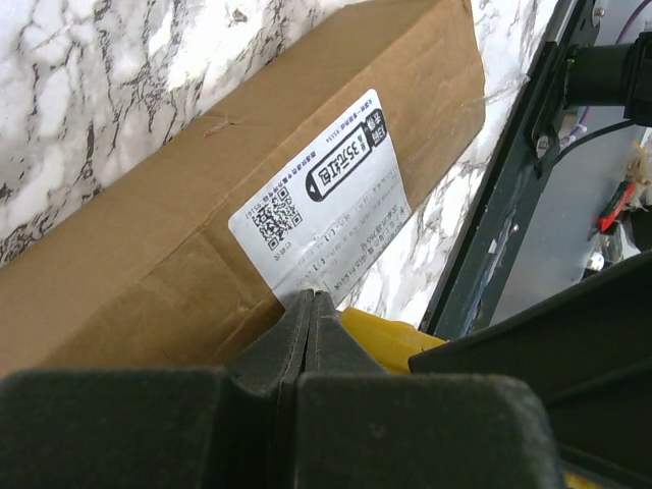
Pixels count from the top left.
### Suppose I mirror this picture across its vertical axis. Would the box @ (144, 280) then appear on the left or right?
right

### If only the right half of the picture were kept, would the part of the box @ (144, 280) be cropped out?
yes

